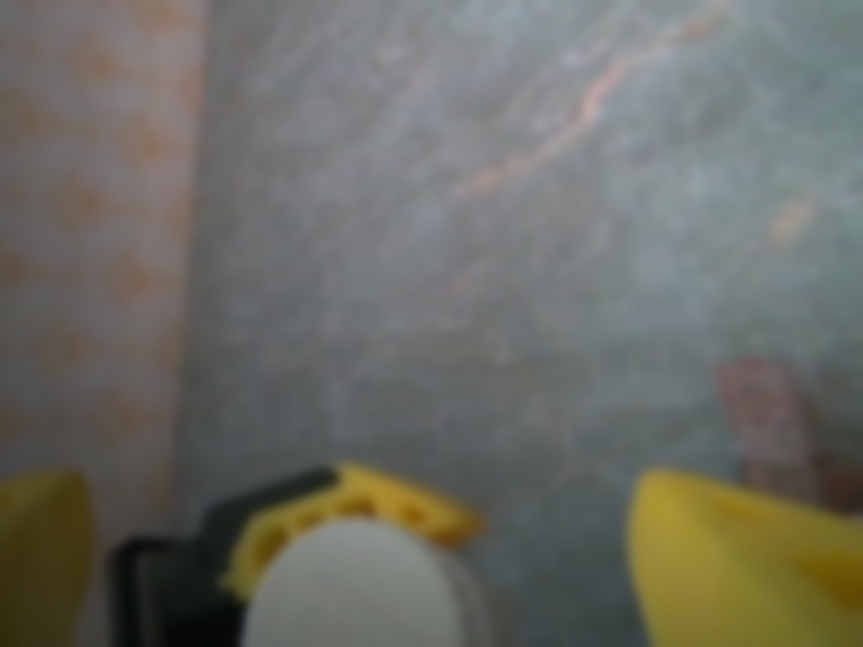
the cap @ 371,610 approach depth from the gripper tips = 1.7 cm
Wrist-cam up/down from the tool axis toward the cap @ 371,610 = down
